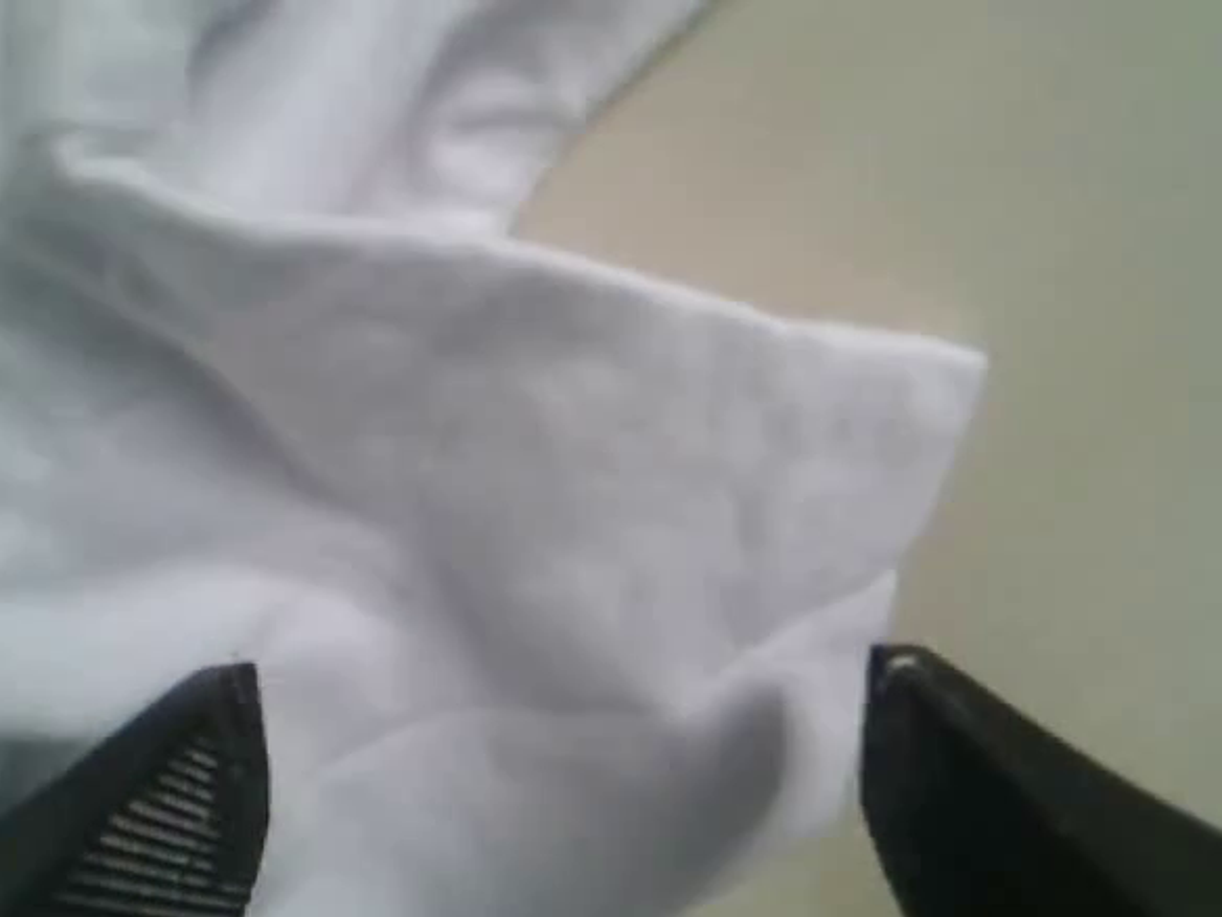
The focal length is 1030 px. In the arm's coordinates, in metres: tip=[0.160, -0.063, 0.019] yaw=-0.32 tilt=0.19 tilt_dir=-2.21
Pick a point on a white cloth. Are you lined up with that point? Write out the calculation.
White cloth: at (549, 528)
Spot straight below the gripper: (573, 577)
Error right in the image ≈ -0.003 m
Error up in the image ≈ 0.007 m
Image right, in the arm's axes = (cos(yaw), sin(yaw)) = (cos(-0.32), sin(-0.32)) = (0.949, -0.315)
Image up, in the arm's axes = (-sin(yaw), cos(yaw)) = (0.315, 0.949)
Move = error right · image right + error up · image up = -0.003 · (0.949, -0.315) + 0.007 · (0.315, 0.949) = (-0.001, 0.008) m
Target = tip + move = (0.160, -0.063) + (-0.001, 0.008) = (0.159, -0.055) m
Length of the move = √((-0.001)² + 0.008²) = 0.008 m
Lined up (within 0.02 m)? 0.008 < 0.02, so yes
